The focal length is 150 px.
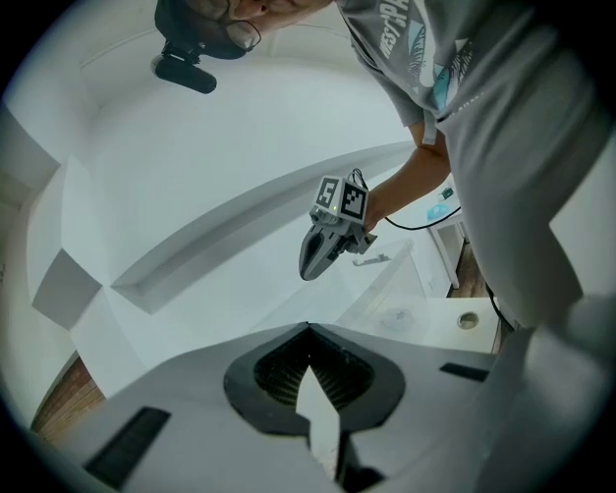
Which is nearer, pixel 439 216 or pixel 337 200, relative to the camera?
pixel 337 200

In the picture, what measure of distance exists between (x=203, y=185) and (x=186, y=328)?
564 mm

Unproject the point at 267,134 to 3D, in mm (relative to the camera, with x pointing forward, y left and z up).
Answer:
(573, 184, 516)

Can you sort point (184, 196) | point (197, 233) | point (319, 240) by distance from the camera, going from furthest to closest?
point (197, 233) > point (184, 196) > point (319, 240)

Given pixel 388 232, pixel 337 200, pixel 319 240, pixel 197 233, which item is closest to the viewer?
pixel 337 200

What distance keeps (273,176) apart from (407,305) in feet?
2.025

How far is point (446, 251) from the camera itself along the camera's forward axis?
39.12 inches

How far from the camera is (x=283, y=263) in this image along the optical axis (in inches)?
25.47

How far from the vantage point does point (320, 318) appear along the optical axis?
2.089ft

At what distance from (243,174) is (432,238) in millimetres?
1431

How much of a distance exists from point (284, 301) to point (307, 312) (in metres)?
0.115

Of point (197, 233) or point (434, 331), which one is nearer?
point (434, 331)

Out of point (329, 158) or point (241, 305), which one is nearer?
point (241, 305)

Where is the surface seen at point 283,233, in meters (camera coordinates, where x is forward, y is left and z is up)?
(0.679, 0.114, 0.062)

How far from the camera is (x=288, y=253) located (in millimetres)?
664

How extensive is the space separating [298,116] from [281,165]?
41.4cm

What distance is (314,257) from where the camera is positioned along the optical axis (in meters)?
0.263

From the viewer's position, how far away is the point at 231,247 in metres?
0.590

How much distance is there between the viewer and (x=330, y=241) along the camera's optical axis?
0.832 ft

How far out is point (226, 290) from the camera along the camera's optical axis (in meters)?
0.546

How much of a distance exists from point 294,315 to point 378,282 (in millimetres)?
452

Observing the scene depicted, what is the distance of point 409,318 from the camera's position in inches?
13.05

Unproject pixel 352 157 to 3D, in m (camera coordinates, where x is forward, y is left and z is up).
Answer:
(0.826, -0.274, 0.556)
